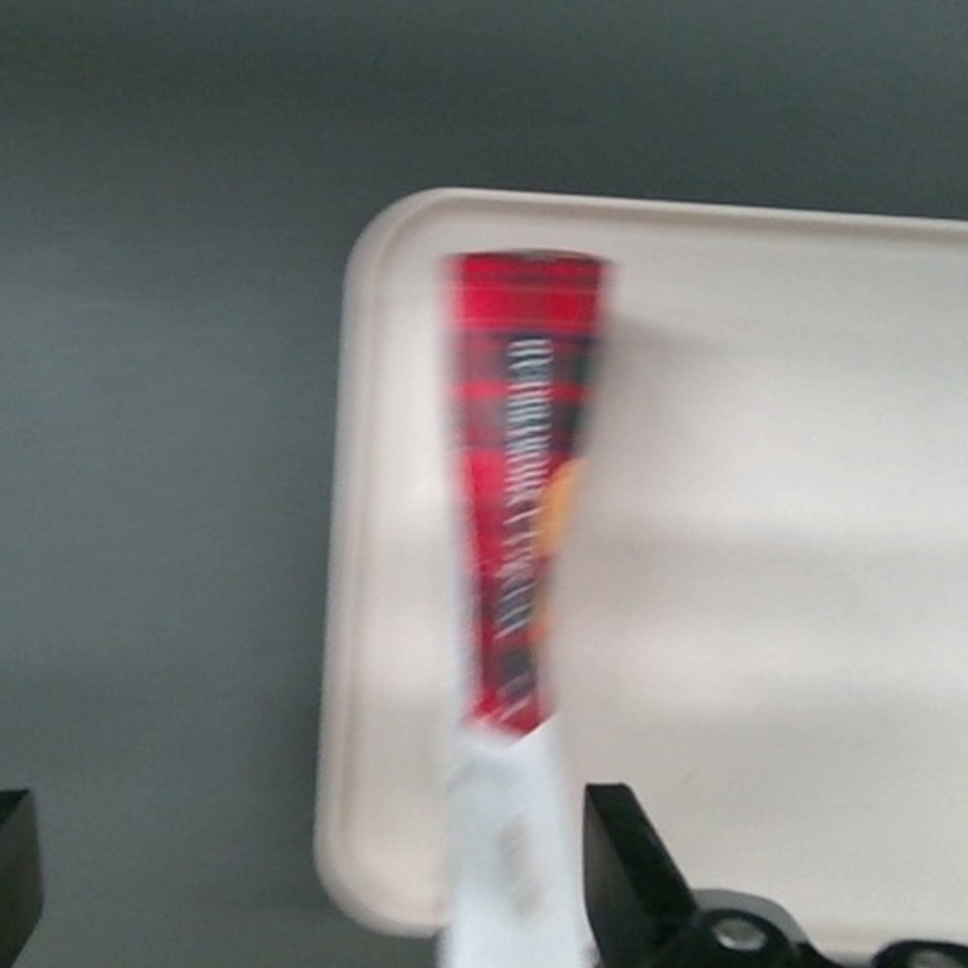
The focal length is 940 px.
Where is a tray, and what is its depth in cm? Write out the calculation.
Pixel: (843, 591)
Endpoints: (725, 887), (766, 212)
Apparent size = √((766 − 725)² + (887 − 212)²) = 676 px
Real size ≈ 25.4 cm
Depth = focal length × real size ÷ apparent size = 940 × 25.4 ÷ 676 = 35.3 cm
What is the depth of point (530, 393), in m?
0.298
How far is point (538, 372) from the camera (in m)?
0.297
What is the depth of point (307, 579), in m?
0.348
